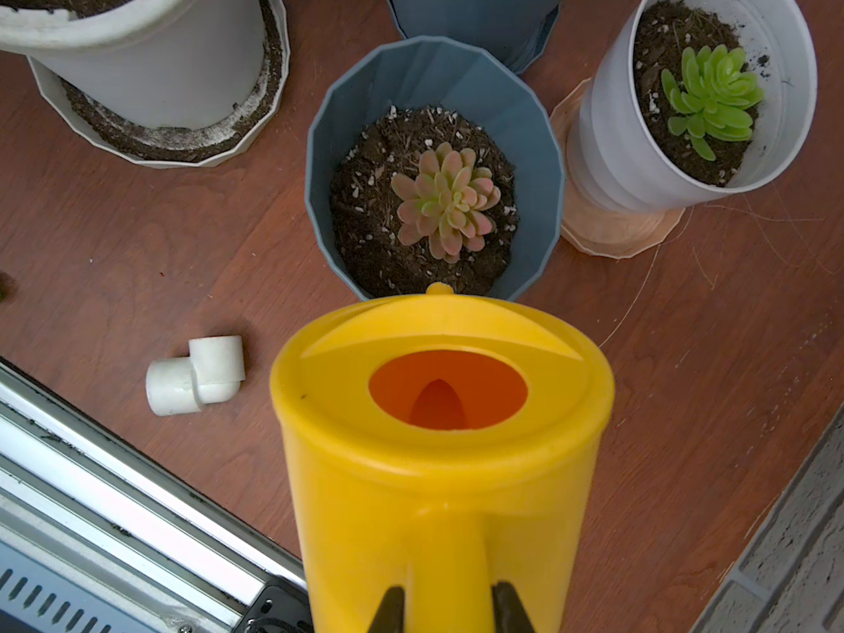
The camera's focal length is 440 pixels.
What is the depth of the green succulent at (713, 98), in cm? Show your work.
Actual size ≈ 5.6 cm
Endpoints: (706, 46), (719, 139)
Size in pixels = √((719 - 706)² + (139 - 46)²) = 94 px
Depth = focal length × actual size / size in pixels = 440 × 5.6 / 94 = 26.2 cm
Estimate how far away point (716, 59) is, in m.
0.267
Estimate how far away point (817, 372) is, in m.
0.438
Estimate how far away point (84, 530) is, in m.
0.318
